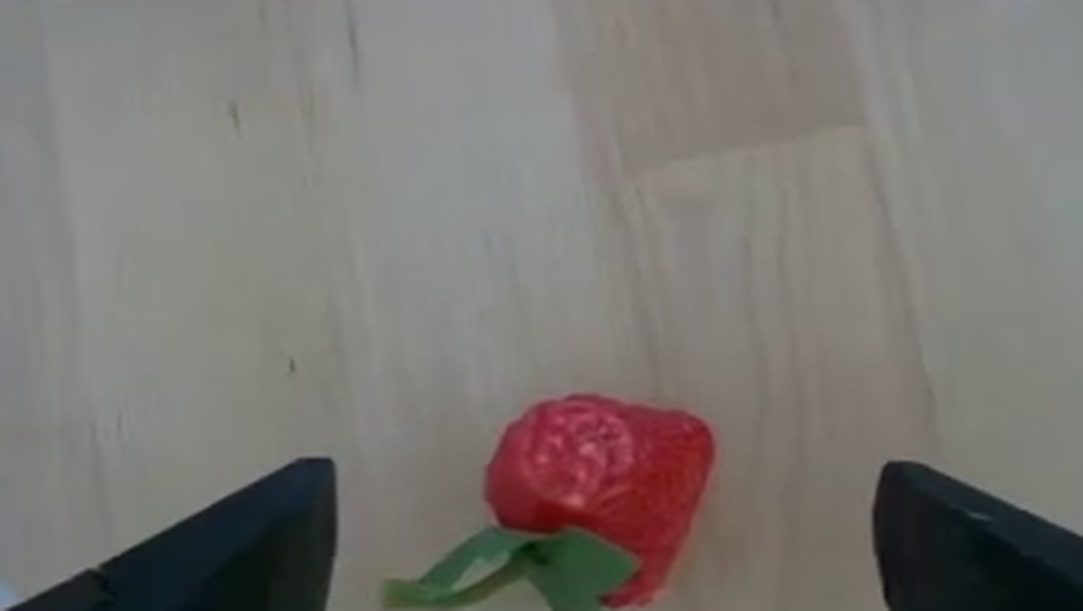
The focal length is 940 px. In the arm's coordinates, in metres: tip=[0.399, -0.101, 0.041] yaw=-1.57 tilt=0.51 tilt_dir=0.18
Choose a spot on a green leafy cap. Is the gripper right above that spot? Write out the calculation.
Green leafy cap: at (577, 572)
Where the gripper would land: (603, 507)
Offset right in the picture: about -0.004 m
Offset up in the picture: about -0.009 m
Picture right, in the arm's axes = (cos(yaw), sin(yaw)) = (cos(-1.57), sin(-1.57)) = (0.001, -1.000)
Picture up, in the arm's axes = (-sin(yaw), cos(yaw)) = (1.000, 0.001)
Move = offset right * picture right + offset up * picture up = -0.004 * (0.001, -1.000) + (-0.009) * (1.000, 0.001) = (-0.009, 0.004) m
New position = tip + move = (0.399, -0.101) + (-0.009, 0.004) = (0.390, -0.097) m
Length of the move = sqrt((-0.009)^2 + 0.004^2) = 0.010 m
Lined up (within 0.02 m)? 0.010 < 0.02, so yes
